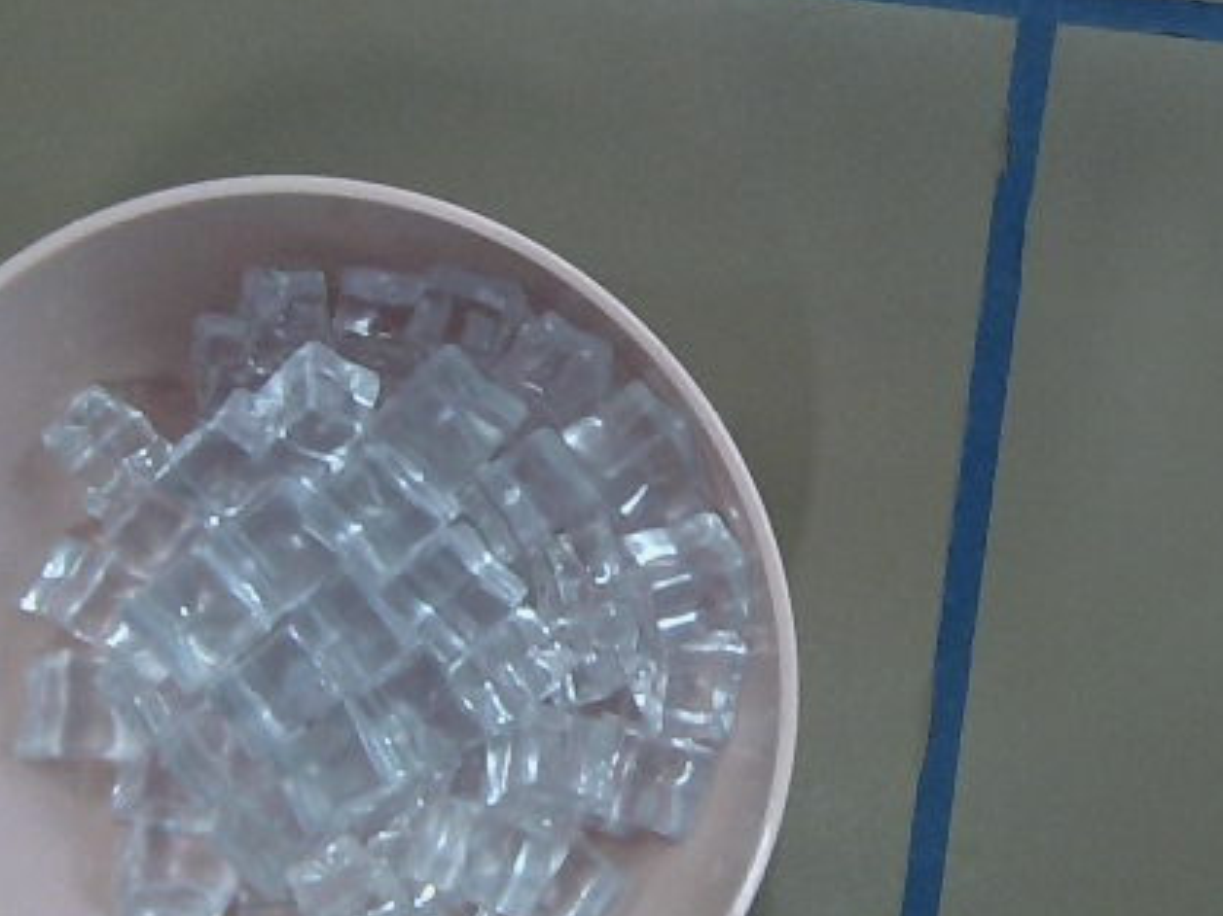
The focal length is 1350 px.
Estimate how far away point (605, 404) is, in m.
0.309
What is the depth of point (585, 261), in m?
0.361
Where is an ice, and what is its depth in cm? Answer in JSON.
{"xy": [71, 724], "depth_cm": 32.2}
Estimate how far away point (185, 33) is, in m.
0.360
